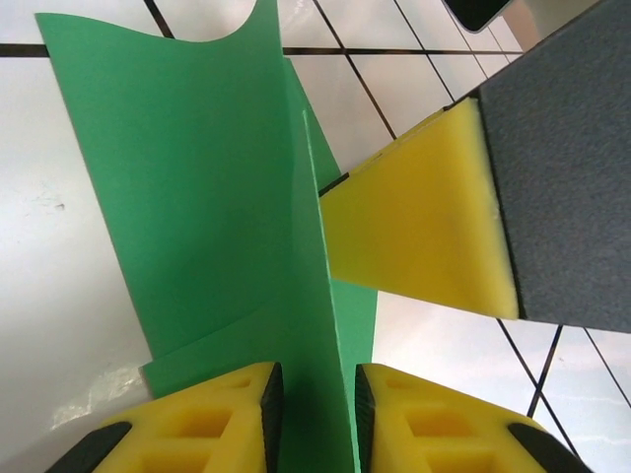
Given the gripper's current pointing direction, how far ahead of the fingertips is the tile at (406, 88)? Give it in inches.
7.0in
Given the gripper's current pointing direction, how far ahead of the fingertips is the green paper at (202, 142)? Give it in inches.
2.1in
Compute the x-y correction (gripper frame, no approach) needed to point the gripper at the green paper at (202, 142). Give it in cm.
Left by 3.7cm, up by 4.5cm
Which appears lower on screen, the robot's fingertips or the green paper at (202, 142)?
The robot's fingertips
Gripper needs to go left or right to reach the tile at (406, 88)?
Right
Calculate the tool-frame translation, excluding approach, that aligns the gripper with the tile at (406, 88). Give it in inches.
Right by 2.1in, up by 2.0in
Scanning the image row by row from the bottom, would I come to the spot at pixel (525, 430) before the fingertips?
Yes
